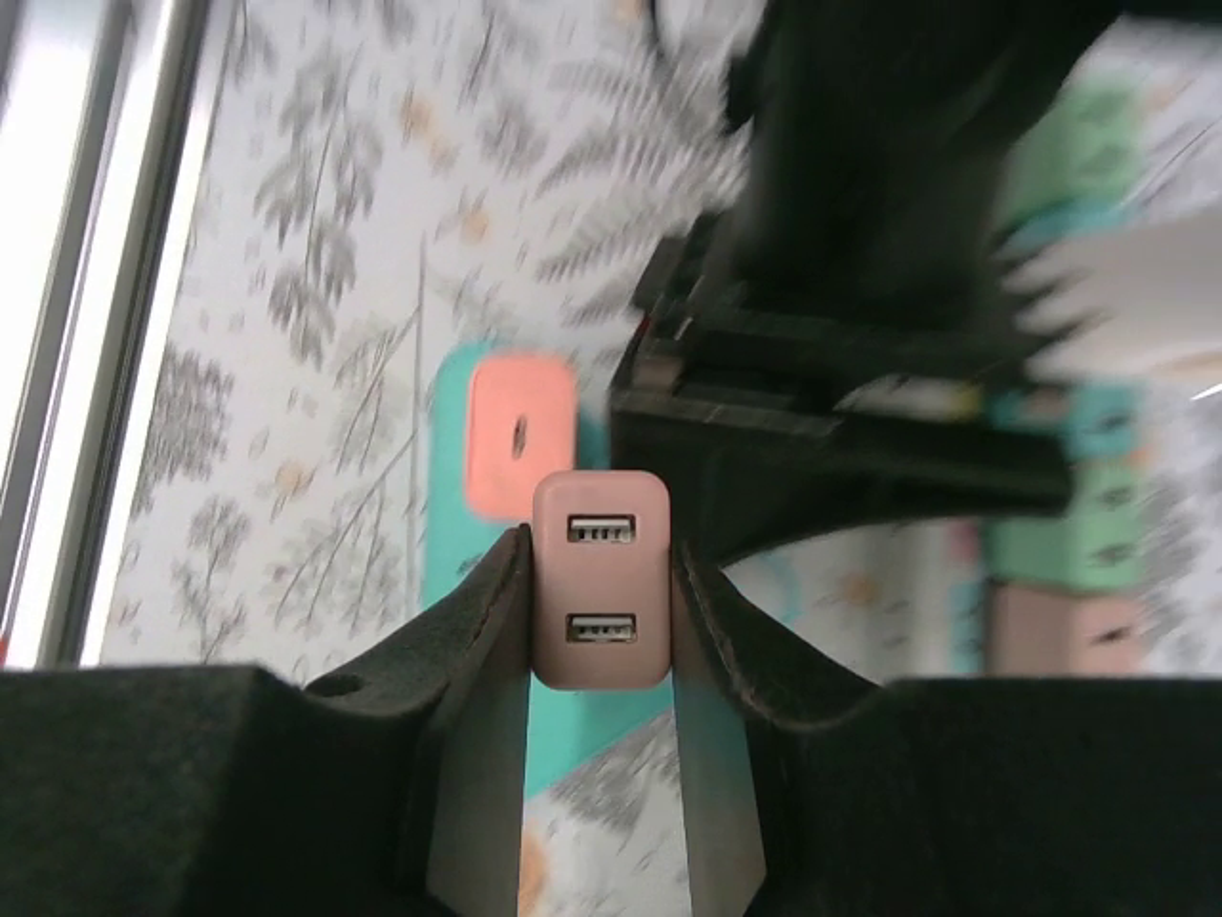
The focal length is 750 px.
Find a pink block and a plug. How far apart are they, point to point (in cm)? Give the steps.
Pink block: pixel (1045, 631), depth ≈ 24.3 cm
Plug: pixel (600, 629), depth ≈ 13.4 cm
Offset across the image ≈ 14.5 cm
Depth offset = 24.3 − 13.4 = 10.9 cm
Straight-line distance = √(offset across the image² + depth offset²) = √(14.5² + 10.9²) = 18.1 cm
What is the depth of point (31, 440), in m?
0.228
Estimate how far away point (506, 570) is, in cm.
12.0
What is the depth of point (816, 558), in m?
0.293
